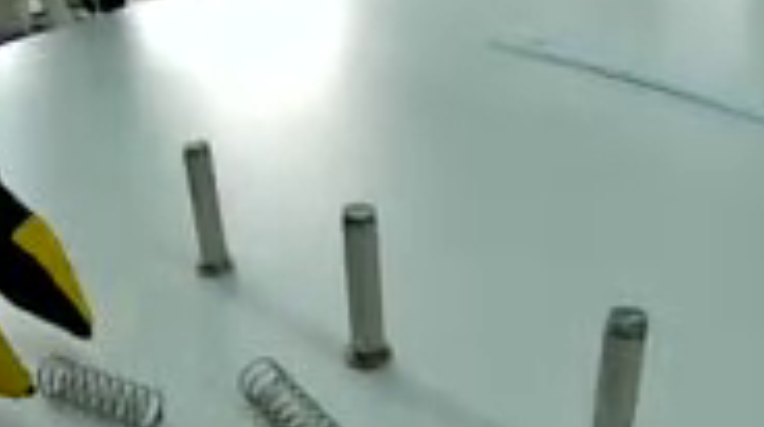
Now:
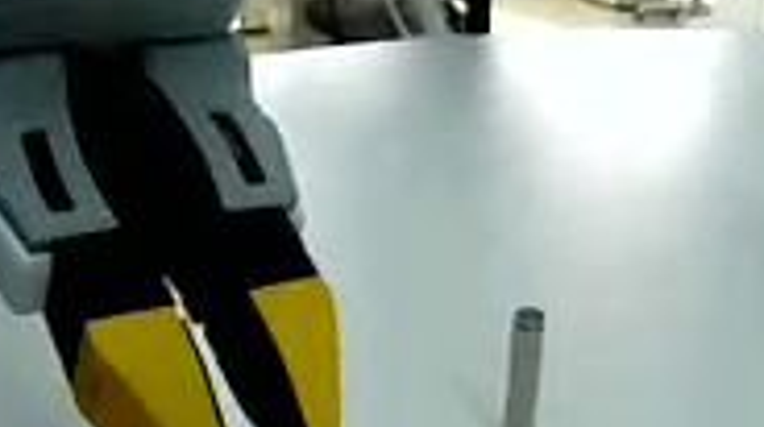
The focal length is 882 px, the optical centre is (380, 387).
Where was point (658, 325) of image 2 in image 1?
[321, 165]
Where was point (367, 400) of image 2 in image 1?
[82, 276]
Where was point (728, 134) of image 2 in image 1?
[360, 27]
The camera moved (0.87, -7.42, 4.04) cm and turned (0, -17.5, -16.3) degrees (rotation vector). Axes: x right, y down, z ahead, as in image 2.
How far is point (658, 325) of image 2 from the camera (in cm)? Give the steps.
Same point in image 1: (321, 165)
Lens distortion: too large to triangulate
Depth by eye ≈ 40.9 cm
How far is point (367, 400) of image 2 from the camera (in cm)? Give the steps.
Same point in image 1: (82, 276)
Lens distortion: too large to triangulate
Depth by eye ≈ 36.1 cm
